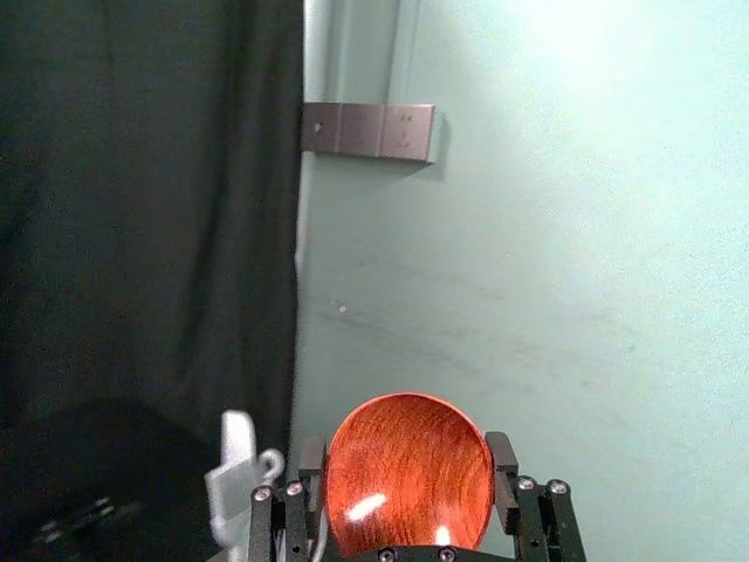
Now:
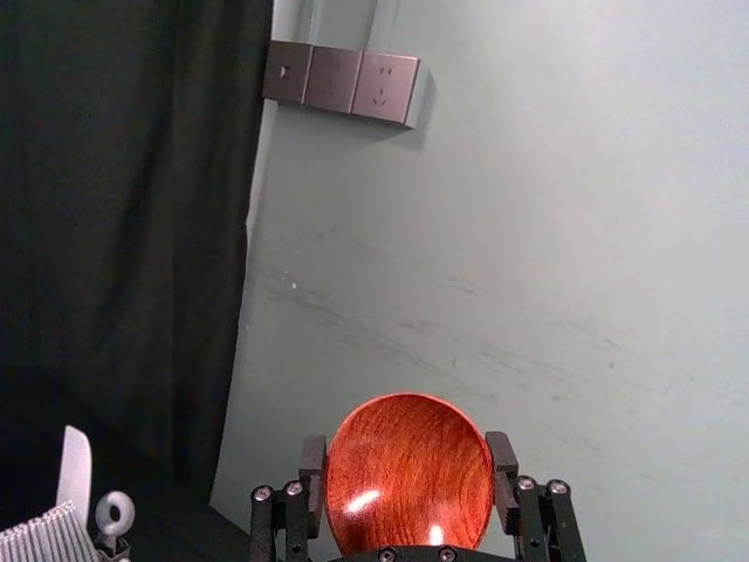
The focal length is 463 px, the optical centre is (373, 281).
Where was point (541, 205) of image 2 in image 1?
[551, 217]
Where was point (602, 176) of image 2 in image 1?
[600, 187]
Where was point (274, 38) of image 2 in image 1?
[307, 100]
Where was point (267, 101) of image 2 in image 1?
[305, 152]
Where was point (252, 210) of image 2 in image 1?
[300, 247]
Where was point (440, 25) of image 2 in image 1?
[448, 75]
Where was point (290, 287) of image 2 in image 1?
[339, 310]
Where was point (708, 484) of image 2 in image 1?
[730, 445]
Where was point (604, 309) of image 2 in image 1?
[617, 301]
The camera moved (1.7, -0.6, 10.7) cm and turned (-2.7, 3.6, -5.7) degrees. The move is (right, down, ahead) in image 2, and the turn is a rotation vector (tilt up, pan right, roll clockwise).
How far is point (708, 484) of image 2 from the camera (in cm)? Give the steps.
Match in image 1: (730, 445)
Lens distortion: small
Corrected for the turn = (730, 445) rotated by (2.7, -3.6, 5.7) degrees = (665, 445)
Disparity in x = 665 - 708 = -43 px
Pixels from centre = 665 - 373 = 292 px
Depth = (focal length * move right - pixels from centre * move ahead) / disparity = (463 * 1.7 - 292 * 10.7) / (-43) = (787.1 - 3124.4) / (-43) = -2337.3 / (-43) = 54.4 cm
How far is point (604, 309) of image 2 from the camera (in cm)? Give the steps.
Match in image 1: (617, 301)
Lens distortion: small
Corrected for the turn = (617, 301) rotated by (2.7, -3.6, 5.7) degrees = (579, 301)
Disparity in x = 579 - 604 = -25 px
Pixels from centre = 579 - 373 = 206 px
Depth = (focal length * move right - pixels from centre * move ahead) / disparity = (463 * 1.7 - 206 * 10.7) / (-25) = (787.1 - 2204.2) / (-25) = -1417.1 / (-25) = 56.7 cm
